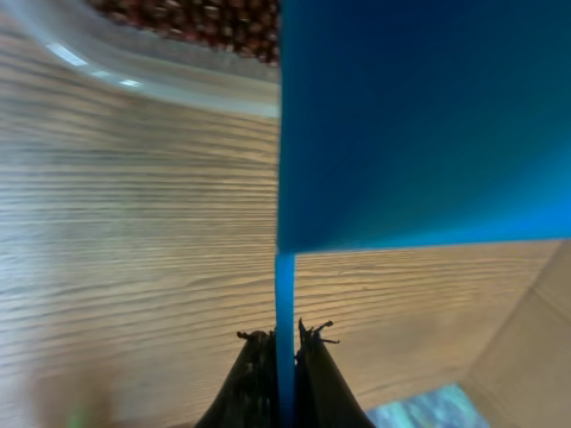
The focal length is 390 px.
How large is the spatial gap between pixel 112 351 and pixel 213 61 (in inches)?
8.73

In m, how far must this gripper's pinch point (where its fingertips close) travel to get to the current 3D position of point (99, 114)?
0.157

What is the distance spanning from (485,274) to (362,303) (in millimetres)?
179

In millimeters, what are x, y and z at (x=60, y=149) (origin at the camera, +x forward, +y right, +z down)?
(192, -111, -32)

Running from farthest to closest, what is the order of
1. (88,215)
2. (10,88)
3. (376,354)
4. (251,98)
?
(376,354) > (88,215) > (10,88) > (251,98)

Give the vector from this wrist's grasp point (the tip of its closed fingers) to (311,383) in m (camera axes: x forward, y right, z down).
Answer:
(-0.028, 0.002, -0.005)

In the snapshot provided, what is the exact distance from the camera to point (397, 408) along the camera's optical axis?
567 mm

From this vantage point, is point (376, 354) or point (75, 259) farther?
point (376, 354)

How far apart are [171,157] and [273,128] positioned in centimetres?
6.1

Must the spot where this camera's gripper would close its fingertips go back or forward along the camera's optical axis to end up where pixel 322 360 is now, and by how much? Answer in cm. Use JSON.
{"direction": "back", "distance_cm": 1.9}

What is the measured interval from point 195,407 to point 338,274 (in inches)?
7.11

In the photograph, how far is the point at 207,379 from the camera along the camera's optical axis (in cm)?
34.1

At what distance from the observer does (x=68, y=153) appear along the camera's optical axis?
19.5 cm

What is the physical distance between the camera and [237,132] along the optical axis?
0.225m

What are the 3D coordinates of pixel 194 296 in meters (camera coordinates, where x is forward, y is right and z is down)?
(0.281, -0.066, 0.060)

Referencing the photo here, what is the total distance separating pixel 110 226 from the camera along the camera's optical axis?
8.86 inches

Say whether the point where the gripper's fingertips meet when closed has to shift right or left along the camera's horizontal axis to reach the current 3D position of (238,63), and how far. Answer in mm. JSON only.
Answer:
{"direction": "left", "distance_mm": 22}

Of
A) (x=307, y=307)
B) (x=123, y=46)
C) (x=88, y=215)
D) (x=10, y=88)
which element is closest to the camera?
(x=123, y=46)

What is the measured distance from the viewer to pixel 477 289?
1.518ft

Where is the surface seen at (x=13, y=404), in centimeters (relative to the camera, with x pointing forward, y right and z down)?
(26.7, -18.6, 13.1)

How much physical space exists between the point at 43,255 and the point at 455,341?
19.76 inches

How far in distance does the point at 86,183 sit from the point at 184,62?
0.323 feet

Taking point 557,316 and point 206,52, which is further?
point 557,316

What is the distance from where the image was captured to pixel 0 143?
18.0 centimetres

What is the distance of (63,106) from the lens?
182mm

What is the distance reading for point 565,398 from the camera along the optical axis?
49.0cm

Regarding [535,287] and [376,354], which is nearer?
[376,354]
